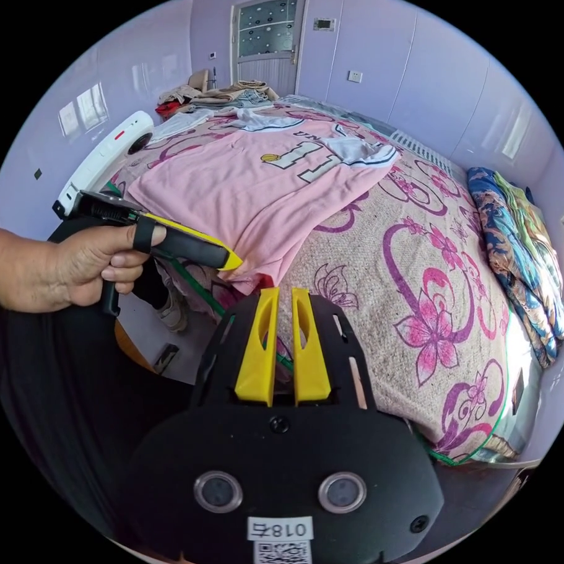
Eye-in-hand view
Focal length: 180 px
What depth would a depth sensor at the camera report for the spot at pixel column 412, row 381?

0.181 meters

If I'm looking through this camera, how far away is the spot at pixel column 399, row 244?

0.290 meters

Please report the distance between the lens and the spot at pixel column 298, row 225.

0.277 meters

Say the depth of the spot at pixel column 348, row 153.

0.460 meters

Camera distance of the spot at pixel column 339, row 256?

0.256 meters

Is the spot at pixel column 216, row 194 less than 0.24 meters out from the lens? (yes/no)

no

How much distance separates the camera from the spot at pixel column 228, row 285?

0.265 meters

